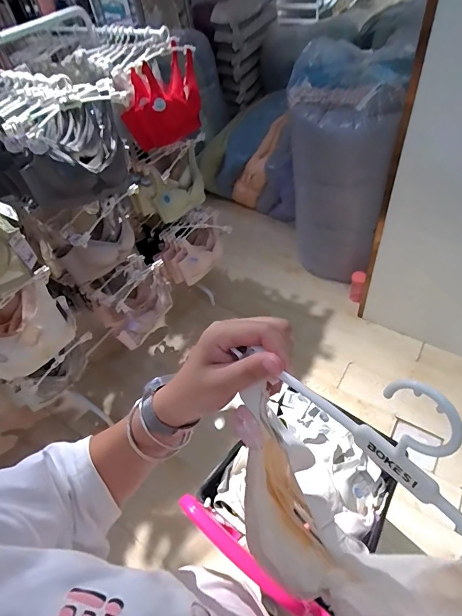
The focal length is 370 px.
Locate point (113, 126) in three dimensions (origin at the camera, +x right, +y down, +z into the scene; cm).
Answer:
(-31.7, -49.1, 97.1)

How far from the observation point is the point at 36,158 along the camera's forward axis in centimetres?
89.8

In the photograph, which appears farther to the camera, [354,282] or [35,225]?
[354,282]

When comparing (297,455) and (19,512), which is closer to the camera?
(19,512)

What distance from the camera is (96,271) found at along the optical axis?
4.218 feet

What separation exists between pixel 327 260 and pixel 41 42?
1.446 metres

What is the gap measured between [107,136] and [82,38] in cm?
52.1

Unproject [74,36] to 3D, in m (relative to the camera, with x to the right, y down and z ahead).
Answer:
(-0.515, -0.895, 1.170)

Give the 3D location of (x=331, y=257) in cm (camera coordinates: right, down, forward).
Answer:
(50.6, -25.9, 184.4)

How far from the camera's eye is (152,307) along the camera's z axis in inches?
57.59

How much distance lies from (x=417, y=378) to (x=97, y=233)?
1.405 m

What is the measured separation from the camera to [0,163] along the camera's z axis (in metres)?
1.018

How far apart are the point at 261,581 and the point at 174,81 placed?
4.150ft

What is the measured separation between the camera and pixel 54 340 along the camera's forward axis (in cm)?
110.7

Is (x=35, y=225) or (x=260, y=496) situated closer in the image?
(x=260, y=496)

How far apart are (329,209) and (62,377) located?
130.0 centimetres

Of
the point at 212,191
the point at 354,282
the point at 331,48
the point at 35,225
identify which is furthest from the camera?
the point at 212,191

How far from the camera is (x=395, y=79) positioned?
135.7cm

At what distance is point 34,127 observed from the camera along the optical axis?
2.760 ft

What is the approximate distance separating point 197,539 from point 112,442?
3.832 ft

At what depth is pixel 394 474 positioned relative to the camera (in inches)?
8.60

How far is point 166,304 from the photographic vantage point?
4.899 ft

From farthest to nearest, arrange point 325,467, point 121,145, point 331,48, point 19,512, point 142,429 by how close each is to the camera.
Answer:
point 331,48 → point 121,145 → point 325,467 → point 142,429 → point 19,512
